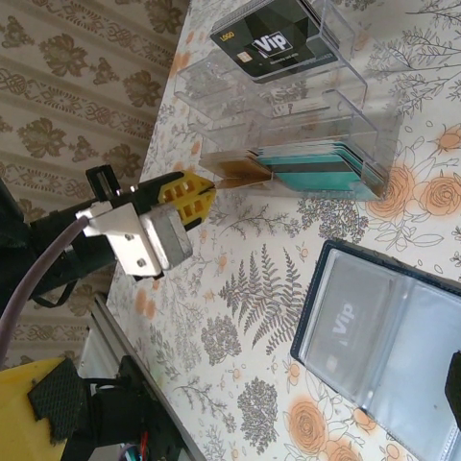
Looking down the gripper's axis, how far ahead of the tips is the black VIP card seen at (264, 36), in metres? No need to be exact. About 0.21 m
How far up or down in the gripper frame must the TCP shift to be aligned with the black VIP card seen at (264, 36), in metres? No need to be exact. 0.08 m up
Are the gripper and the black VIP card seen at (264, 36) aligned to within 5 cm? No
